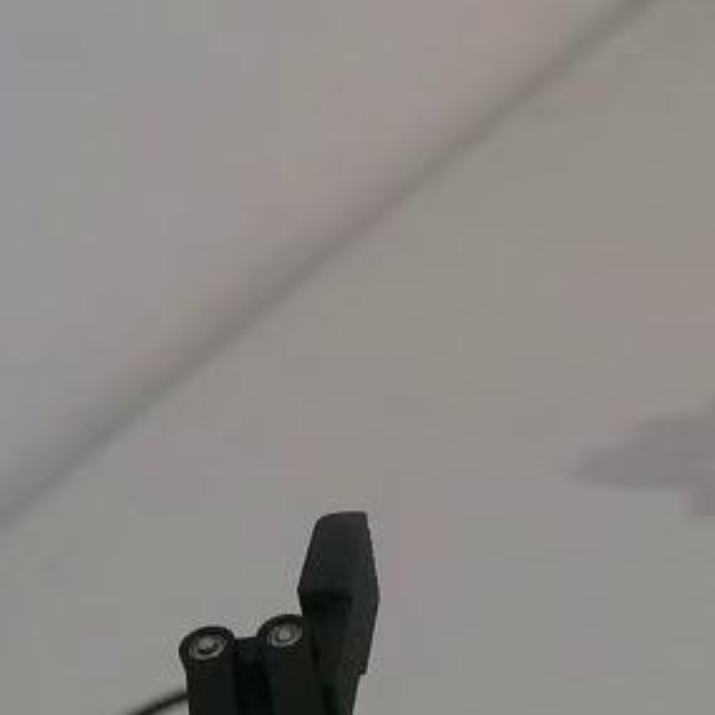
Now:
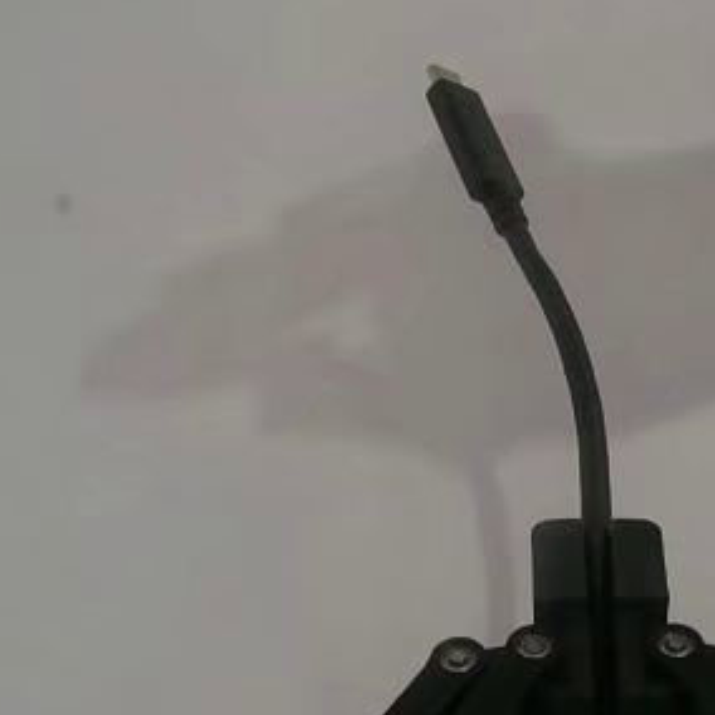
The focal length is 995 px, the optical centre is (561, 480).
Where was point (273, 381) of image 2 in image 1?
[611, 540]
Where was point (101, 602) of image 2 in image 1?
[483, 660]
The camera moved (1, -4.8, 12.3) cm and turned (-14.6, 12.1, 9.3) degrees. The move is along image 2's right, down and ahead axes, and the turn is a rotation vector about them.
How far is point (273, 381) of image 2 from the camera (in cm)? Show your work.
Match in image 1: (611, 540)
Lens distortion: small
With the camera's turn undone = (611, 540) rotated by (14.6, -12.1, -9.3) degrees = (386, 292)
Disparity in x = 386 - 273 = 113 px
Pixels from centre = 386 - 561 = -175 px
Depth = (focal length * move right - pixels from centre * move ahead) / disparity = (995 * 1 - (-175) * 12.3) / 113 = (995 - (-2152.5)) / 113 = 3147.5 / 113 = 27.9 cm
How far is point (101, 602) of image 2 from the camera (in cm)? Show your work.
Match in image 1: (483, 660)
Lens distortion: small
With the camera's turn undone = (483, 660) rotated by (14.6, -12.1, -9.3) degrees = (278, 434)
Disparity in x = 278 - 101 = 177 px
Pixels from centre = 278 - 561 = -283 px
Depth = (focal length * move right - pixels from centre * move ahead) / disparity = (995 * 1 - (-283) * 12.3) / 177 = (995 - (-3480.9)) / 177 = 4475.9 / 177 = 25.3 cm
